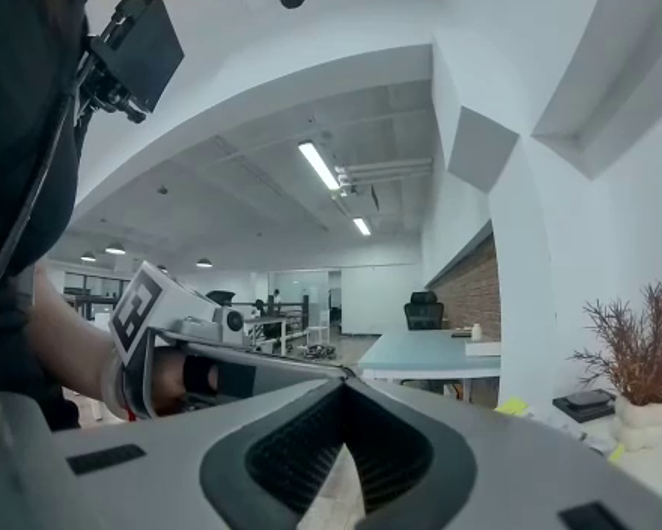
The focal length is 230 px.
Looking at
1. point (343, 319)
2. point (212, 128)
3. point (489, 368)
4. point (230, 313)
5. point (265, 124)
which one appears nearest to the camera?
point (230, 313)

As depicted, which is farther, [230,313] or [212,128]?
[212,128]

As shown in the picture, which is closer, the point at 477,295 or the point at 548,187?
the point at 548,187

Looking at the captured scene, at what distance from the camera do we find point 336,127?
8.909ft

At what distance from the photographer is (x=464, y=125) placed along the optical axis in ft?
2.070

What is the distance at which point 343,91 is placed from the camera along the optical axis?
3.560ft

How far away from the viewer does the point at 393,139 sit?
2.843 m

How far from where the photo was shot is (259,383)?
11.0 cm

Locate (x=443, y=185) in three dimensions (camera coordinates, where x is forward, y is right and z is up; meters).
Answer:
(2.230, 1.208, 0.869)

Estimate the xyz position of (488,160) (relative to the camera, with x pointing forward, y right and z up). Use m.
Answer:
(0.683, 0.570, 0.390)

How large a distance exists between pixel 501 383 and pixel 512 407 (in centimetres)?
51.2

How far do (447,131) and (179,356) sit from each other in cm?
111.4

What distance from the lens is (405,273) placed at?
4.665m

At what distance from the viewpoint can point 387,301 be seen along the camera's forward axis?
4.623 metres

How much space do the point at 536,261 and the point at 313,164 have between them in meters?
3.034

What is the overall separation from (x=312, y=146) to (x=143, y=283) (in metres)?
3.000

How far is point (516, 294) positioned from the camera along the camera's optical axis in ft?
2.063
